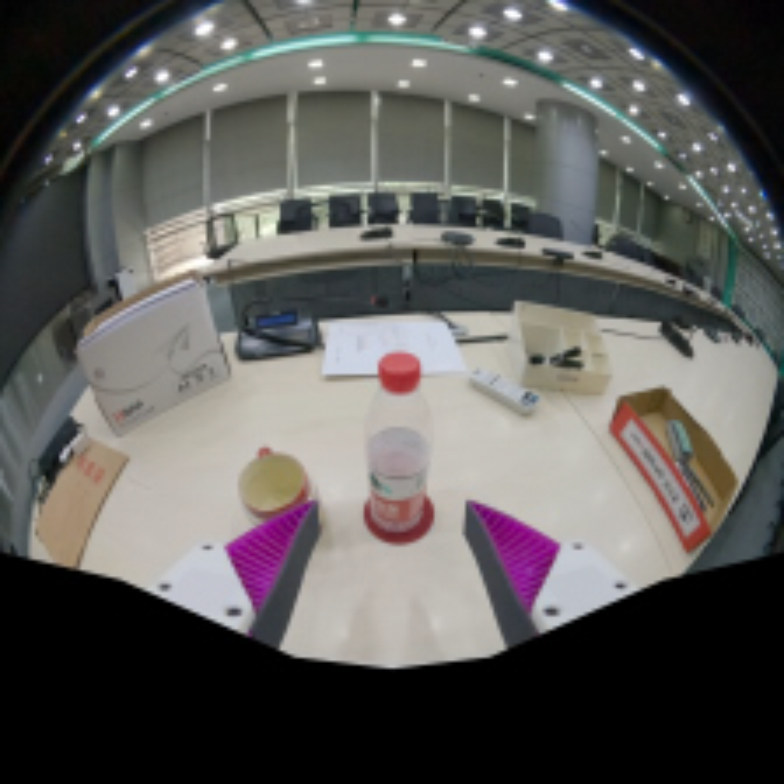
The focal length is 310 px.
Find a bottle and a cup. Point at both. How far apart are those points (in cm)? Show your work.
Bottle: at (397, 428), depth ≈ 23.6 cm
Cup: at (274, 484), depth ≈ 32.2 cm
Gap in the image plane ≈ 16.0 cm
Depth gap = 32.2 - 23.6 = 8.6 cm
Distance = sqrt(gap in the image plane^2 + depth gap^2) = sqrt(16.0^2 + 8.6^2) = 18.2 cm
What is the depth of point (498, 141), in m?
4.029
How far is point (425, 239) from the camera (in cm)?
174.3
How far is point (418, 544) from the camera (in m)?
0.335
